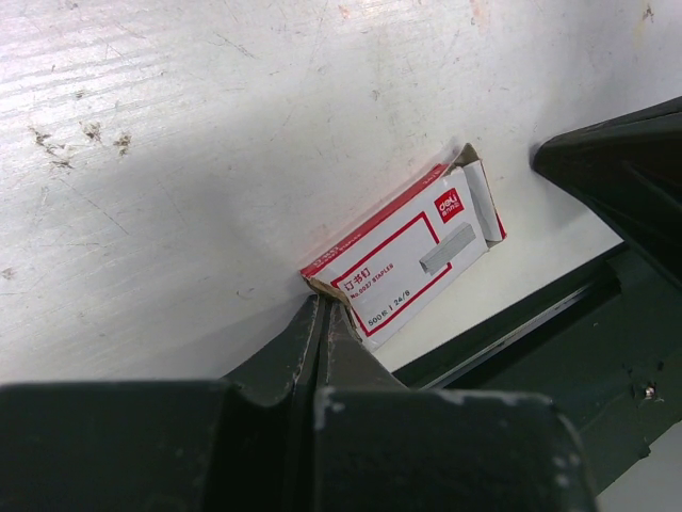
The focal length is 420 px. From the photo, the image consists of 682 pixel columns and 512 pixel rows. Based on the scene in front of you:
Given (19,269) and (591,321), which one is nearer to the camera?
(19,269)

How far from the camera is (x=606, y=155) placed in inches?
5.77

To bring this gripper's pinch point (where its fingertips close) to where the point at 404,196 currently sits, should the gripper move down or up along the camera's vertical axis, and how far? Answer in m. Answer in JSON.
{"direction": "up", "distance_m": 0.040}

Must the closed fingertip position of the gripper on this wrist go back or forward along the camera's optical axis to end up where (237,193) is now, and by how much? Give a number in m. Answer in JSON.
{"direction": "back", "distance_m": 0.018}

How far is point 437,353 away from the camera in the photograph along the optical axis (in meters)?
0.186

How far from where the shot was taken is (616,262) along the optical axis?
22.9 cm

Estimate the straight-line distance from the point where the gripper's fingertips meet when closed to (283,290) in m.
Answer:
0.016

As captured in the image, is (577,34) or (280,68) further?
(577,34)

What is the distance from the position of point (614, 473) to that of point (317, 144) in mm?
288

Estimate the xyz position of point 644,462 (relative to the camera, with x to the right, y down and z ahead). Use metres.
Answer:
(0.209, 0.138, 0.283)

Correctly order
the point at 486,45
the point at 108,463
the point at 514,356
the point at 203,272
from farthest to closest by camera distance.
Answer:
the point at 514,356 > the point at 486,45 > the point at 203,272 > the point at 108,463

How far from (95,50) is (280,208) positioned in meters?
0.065

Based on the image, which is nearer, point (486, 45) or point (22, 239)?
point (22, 239)

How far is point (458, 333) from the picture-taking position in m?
0.185

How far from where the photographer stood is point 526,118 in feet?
0.569

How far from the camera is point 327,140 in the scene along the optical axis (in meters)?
0.140

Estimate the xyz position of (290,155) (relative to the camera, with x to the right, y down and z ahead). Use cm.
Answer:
(-1.6, -3.4, 13.5)

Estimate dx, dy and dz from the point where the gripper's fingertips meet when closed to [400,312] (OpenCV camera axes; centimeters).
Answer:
(2.8, 0.2, 0.6)

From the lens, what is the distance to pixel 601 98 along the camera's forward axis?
0.189m

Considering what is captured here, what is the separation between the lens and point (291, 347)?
0.316ft

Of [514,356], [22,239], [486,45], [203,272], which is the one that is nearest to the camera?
[22,239]

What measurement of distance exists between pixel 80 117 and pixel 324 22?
77 millimetres

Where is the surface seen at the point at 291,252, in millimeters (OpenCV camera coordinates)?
(-16, -3, 143)

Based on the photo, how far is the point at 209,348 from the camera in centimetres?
13.8

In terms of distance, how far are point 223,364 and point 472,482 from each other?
124mm

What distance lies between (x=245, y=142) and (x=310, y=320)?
0.191ft

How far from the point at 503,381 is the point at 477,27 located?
0.159 metres
